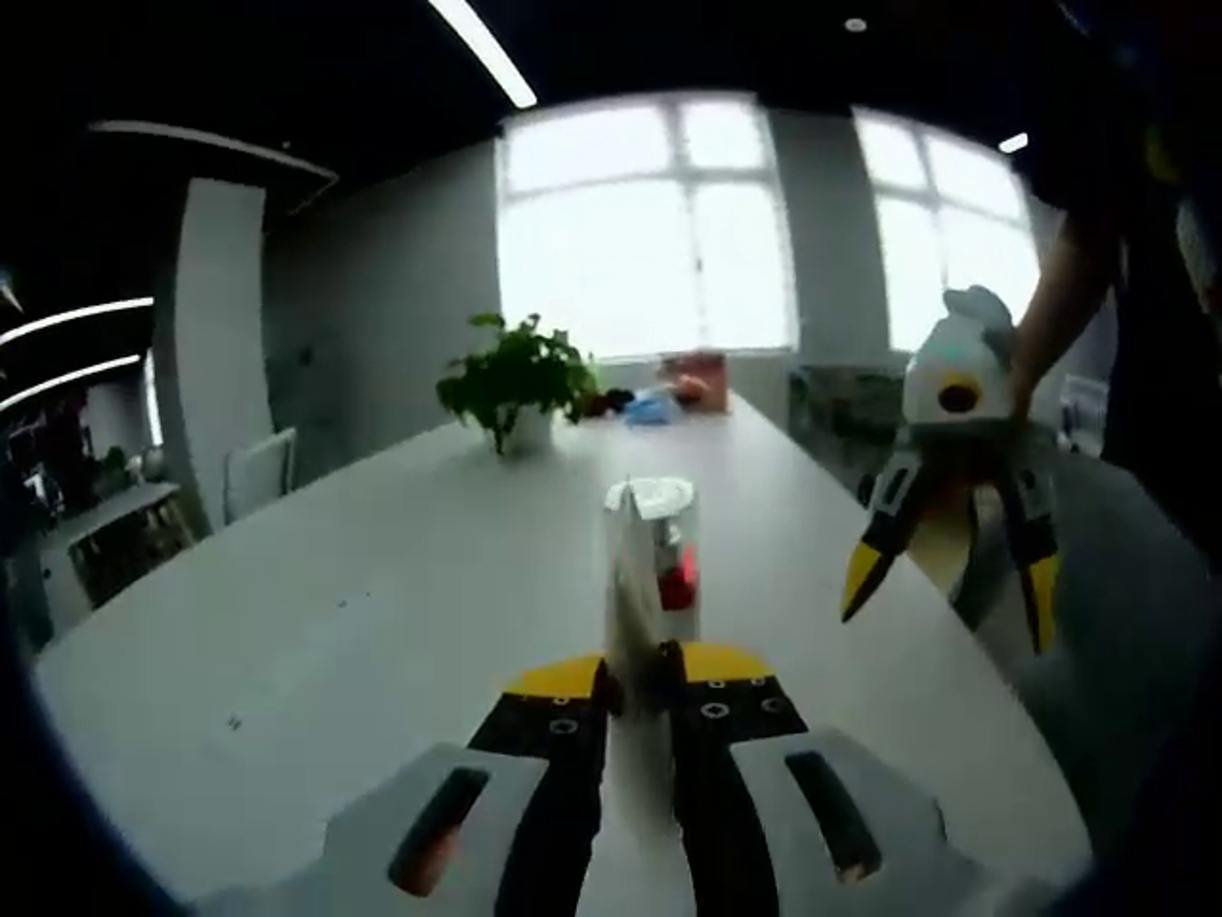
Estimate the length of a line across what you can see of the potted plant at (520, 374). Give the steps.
Real size ≈ 26.3 cm
Edges: (487, 431), (545, 334)
Size in the image = √((545 − 487)² + (431 − 334)²) = 113 px
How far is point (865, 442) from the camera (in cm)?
207.1
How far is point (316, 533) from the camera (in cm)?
54.2
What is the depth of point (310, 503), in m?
0.692
